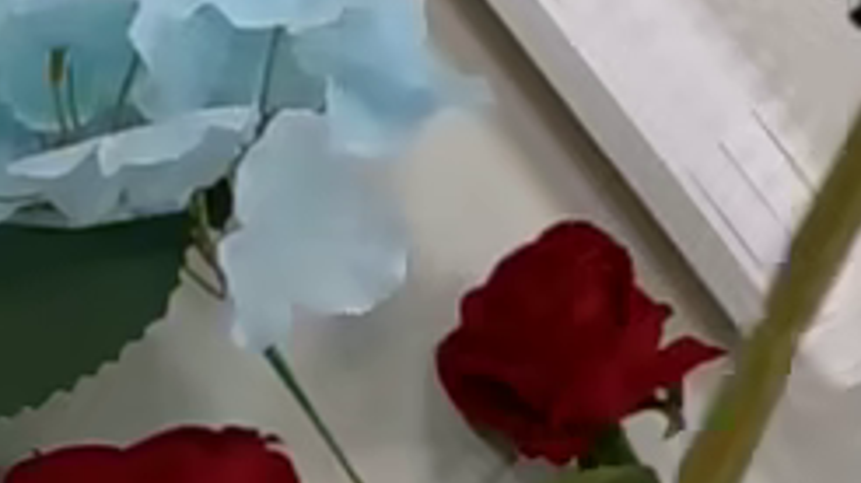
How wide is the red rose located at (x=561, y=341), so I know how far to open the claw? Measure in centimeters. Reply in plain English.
About 7.1 cm across.
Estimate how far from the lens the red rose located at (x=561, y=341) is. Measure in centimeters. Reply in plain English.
It's 44.0 cm away.
